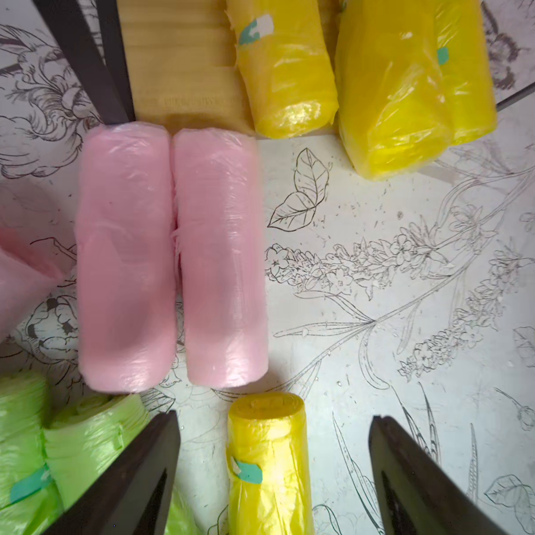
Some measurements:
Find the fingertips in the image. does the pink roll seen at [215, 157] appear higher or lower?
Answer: Higher.
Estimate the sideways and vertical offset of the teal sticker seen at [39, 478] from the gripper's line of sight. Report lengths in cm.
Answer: 12.3 cm left; 7.6 cm down.
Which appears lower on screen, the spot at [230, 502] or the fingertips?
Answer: The spot at [230, 502].
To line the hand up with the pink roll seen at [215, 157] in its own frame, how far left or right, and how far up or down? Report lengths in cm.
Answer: 3.5 cm left; 6.1 cm up.
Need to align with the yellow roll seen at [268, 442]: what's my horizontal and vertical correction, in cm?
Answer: 0.5 cm left; 7.9 cm down.
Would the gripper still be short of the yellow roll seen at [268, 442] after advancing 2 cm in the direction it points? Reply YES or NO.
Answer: YES.
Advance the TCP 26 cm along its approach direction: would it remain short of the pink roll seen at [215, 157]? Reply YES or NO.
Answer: NO.
